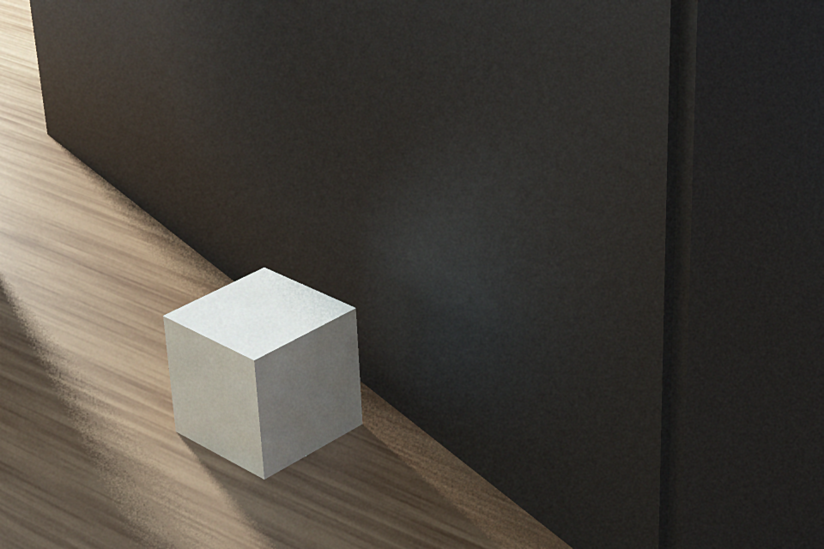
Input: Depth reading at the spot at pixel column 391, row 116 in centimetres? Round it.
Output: 70 cm
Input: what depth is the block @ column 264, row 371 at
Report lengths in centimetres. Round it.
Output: 70 cm
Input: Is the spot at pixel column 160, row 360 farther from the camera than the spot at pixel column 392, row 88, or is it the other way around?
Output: the spot at pixel column 160, row 360
